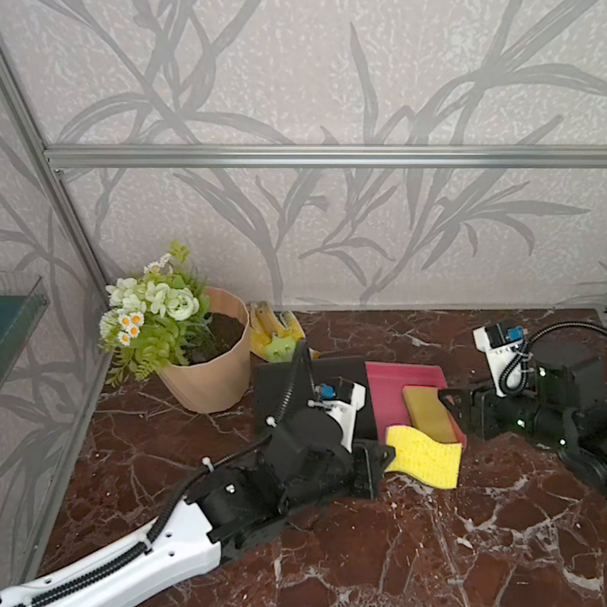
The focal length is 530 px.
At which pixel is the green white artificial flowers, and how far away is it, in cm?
(151, 317), 81.3 cm
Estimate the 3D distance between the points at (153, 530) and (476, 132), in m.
0.843
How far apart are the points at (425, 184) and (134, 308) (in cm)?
59.2
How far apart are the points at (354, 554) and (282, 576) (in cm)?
12.3
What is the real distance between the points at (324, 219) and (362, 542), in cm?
63.4
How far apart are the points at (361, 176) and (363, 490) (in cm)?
63.9
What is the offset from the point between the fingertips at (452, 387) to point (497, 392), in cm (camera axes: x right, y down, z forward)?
3.5, 0.1, -9.9
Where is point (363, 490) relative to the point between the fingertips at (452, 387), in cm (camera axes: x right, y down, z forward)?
-13.2, 11.6, -12.4
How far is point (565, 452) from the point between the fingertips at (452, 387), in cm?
22.1
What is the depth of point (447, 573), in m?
0.854
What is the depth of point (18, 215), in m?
0.926
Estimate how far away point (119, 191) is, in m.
1.030
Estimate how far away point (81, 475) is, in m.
0.966
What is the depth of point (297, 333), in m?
1.178
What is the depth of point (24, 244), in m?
0.941
